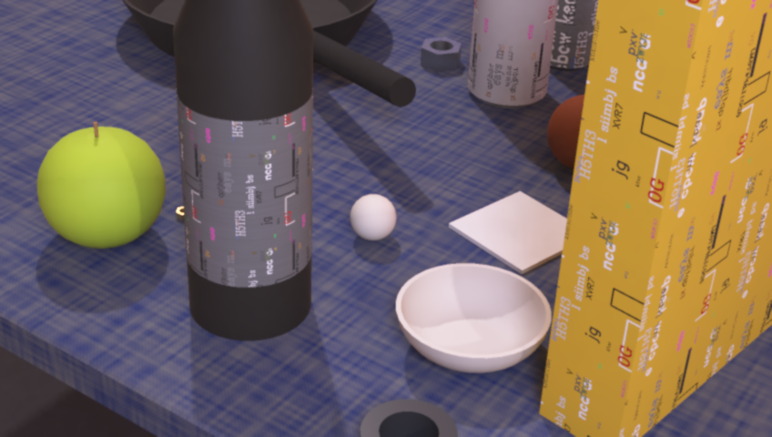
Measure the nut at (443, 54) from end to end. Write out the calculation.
True span: about 3.4 cm
Edge pixels: (421, 54), (460, 54)
Span in the image = 460 - 421 = 39 px
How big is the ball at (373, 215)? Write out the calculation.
True span: about 3.0 cm
Edge pixels: (373, 194), (373, 239)
Span in the image = 239 - 194 = 45 px
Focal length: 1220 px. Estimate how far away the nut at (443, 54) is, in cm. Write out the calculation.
Distance from the camera = focal length * true span / span in the image = 1220 * 3.4 / 39 = 106.4 cm
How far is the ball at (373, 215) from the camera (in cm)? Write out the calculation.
Distance from the camera = focal length * true span / span in the image = 1220 * 3.0 / 45 = 81.3 cm
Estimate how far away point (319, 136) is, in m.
0.950
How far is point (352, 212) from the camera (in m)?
0.820
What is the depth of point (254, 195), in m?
0.680
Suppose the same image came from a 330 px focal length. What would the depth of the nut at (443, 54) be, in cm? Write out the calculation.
Distance from the camera = focal length * true span / span in the image = 330 * 3.4 / 39 = 28.8 cm
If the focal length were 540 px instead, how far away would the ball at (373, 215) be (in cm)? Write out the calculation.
Distance from the camera = focal length * true span / span in the image = 540 * 3.0 / 45 = 36.0 cm
